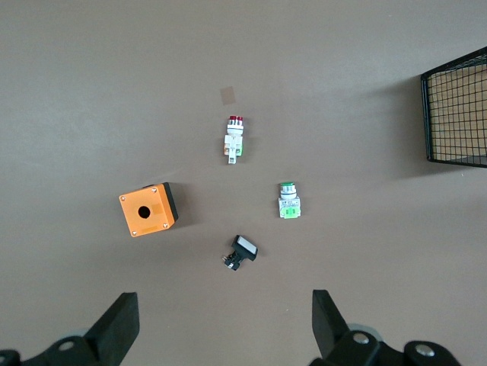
Question: Exercise: find the lateral displacement from the fingertips to the orange box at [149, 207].
Answer: 0.155 m left, approximately.

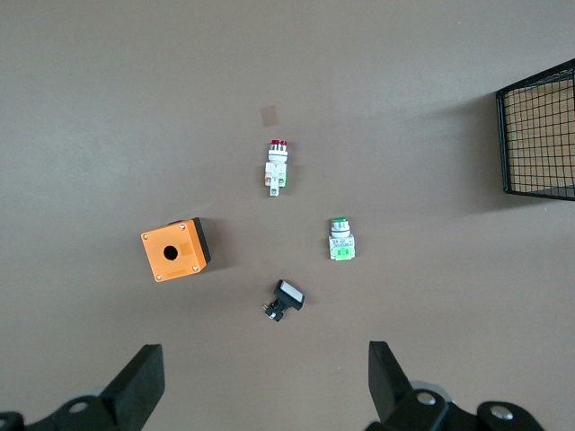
Question: Exercise: find the lateral displacement from the fingertips to the orange box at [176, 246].
Answer: 0.155 m left, approximately.

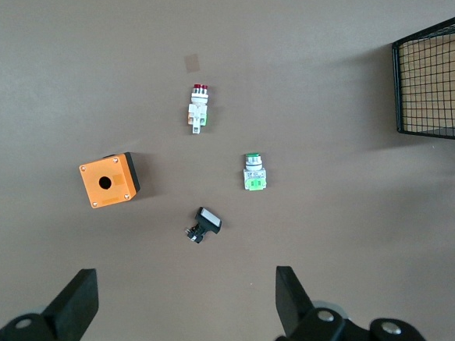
Question: Exercise: find the lateral displacement from the fingertips to the orange box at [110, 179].
Answer: 0.155 m left, approximately.

